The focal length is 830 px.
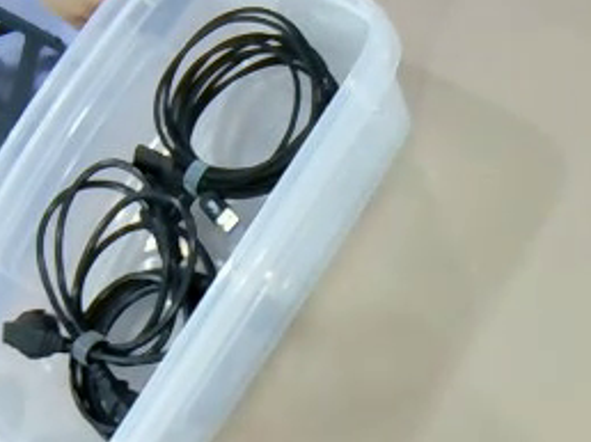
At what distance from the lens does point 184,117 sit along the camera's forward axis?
0.569 meters

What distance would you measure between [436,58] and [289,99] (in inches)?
4.20

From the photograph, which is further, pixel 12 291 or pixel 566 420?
pixel 12 291

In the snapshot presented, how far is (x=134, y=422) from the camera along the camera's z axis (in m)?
0.427

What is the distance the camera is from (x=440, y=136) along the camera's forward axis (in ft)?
1.757

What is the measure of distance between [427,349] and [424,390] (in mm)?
25

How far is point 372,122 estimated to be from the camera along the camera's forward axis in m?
0.481

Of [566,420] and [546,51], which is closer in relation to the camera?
[566,420]

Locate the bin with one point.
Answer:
(285,275)

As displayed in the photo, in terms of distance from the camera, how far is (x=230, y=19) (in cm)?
55.0

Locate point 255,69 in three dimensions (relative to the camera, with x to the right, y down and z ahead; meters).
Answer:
(-0.031, -0.111, 0.606)

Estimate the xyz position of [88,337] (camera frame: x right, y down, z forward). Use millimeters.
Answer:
(-136, 72, 526)

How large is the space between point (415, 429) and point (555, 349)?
3.77 inches

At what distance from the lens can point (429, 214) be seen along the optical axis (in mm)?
520

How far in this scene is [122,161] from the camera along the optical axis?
546mm

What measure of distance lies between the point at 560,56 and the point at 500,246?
0.136 meters

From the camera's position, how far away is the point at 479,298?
1.598 ft

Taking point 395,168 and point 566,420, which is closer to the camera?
point 566,420
